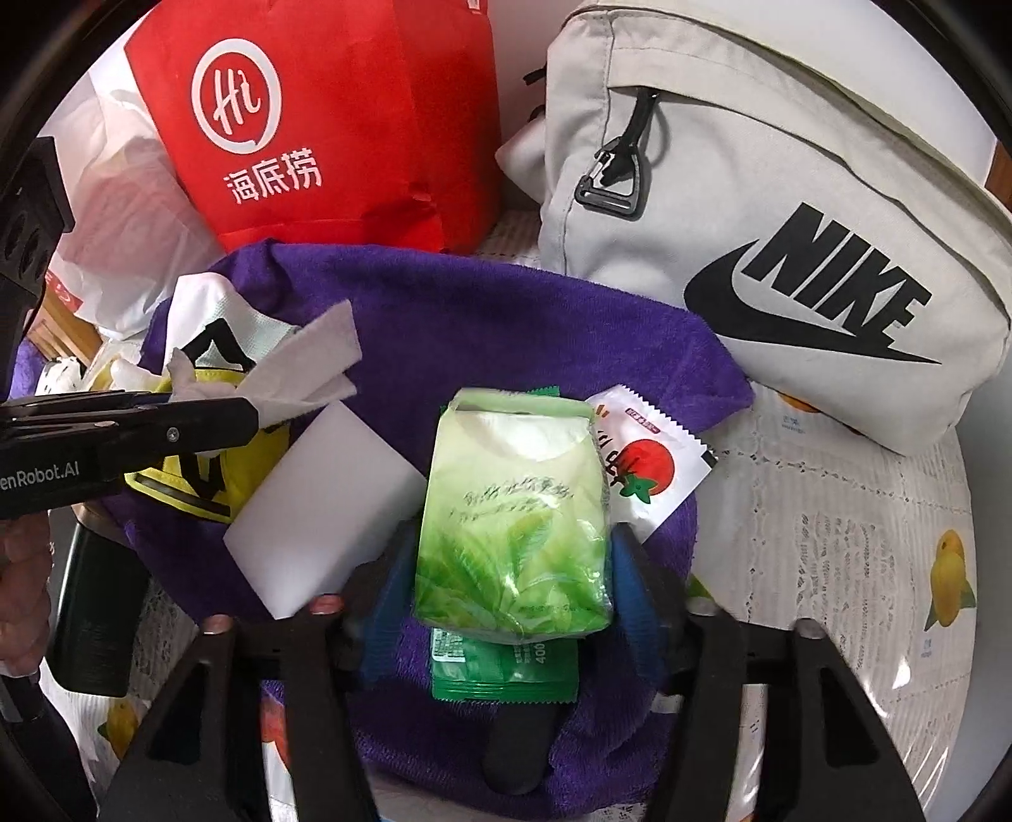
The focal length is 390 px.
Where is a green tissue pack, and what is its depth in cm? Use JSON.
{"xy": [514, 520], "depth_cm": 10.9}
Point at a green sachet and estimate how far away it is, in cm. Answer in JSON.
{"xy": [468, 669], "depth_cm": 11.6}
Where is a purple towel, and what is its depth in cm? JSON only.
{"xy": [441, 324], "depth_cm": 20.2}
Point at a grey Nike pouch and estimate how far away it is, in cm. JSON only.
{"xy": [711, 178], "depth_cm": 11.7}
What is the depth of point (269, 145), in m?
0.144
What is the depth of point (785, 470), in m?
0.156
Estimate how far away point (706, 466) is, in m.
0.121
